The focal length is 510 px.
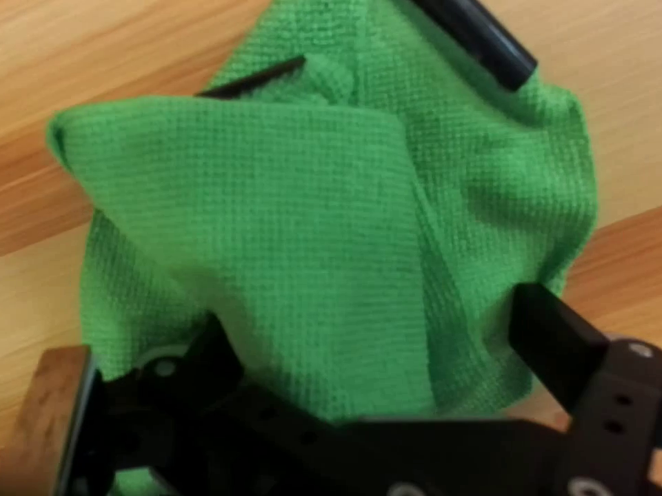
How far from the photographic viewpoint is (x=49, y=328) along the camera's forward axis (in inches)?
6.78

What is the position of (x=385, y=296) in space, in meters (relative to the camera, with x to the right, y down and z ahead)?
(0.014, 0.013, 0.138)

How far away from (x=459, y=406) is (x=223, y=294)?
3.39 inches

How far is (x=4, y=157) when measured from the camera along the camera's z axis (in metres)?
0.154

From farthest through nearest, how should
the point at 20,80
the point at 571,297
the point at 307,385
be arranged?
the point at 571,297, the point at 20,80, the point at 307,385

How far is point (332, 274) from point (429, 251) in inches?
1.33

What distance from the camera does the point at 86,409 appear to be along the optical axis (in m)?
0.092

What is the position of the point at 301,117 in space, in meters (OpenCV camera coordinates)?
(-0.008, -0.032, 0.125)

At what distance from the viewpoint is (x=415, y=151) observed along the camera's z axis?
0.147 m

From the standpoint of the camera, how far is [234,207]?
118mm

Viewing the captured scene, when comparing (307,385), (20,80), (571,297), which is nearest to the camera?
(307,385)

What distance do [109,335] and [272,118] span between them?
8.0cm

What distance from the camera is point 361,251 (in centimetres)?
13.4

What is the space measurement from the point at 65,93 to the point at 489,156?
128 millimetres

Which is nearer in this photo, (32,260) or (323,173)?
(323,173)

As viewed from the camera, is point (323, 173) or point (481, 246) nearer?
point (323, 173)

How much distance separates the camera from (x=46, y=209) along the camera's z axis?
0.525ft

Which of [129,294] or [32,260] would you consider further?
[32,260]

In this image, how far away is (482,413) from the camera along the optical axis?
0.539ft

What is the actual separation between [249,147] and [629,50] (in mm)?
119

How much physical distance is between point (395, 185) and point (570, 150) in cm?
5.4

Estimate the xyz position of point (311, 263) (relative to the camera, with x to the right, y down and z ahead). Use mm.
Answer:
(-5, 4, 126)

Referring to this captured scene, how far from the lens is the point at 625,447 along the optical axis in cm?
8.3
